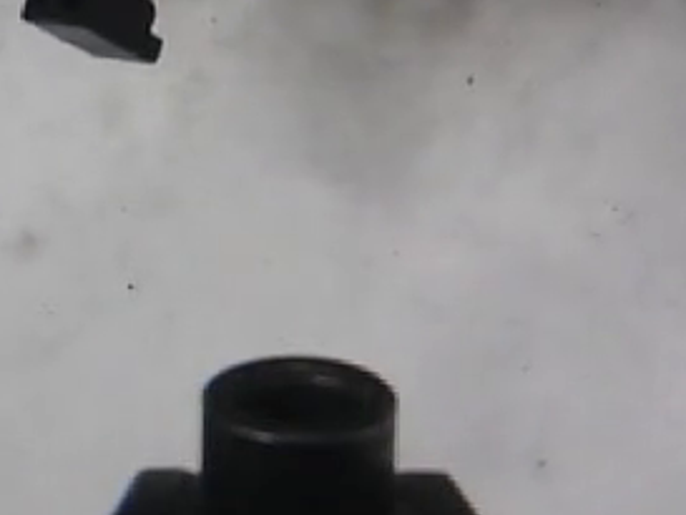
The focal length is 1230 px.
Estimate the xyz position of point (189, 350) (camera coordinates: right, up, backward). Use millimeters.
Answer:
(-42, -25, -334)

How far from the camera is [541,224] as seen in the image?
325mm

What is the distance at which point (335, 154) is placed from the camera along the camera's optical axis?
0.34 meters

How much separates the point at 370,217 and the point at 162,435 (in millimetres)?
81

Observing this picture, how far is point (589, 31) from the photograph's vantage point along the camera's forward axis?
1.084 ft

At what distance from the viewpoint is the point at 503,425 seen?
31.8cm

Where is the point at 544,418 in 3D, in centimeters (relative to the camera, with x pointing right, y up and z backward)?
(5.1, -4.1, -31.7)

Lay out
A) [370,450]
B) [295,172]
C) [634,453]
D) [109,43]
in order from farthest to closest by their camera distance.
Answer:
[295,172]
[634,453]
[109,43]
[370,450]

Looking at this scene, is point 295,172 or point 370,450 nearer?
point 370,450

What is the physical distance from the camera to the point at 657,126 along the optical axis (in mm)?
324

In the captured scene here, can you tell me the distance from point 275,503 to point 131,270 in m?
0.24

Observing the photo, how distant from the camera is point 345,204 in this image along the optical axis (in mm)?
333

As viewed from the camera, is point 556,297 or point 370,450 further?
point 556,297

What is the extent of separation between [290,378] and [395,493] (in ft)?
0.05

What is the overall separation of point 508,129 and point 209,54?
87 mm

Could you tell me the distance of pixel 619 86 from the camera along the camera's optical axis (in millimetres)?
327

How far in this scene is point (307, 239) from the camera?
0.33m

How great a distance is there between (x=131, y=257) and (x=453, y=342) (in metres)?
0.09

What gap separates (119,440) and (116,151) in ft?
0.26

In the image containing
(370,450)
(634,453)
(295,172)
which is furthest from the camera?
(295,172)

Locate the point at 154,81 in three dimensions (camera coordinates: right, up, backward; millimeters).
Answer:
(-54, 50, -347)

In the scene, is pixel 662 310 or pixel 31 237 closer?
pixel 662 310

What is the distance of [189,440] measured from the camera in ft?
1.08
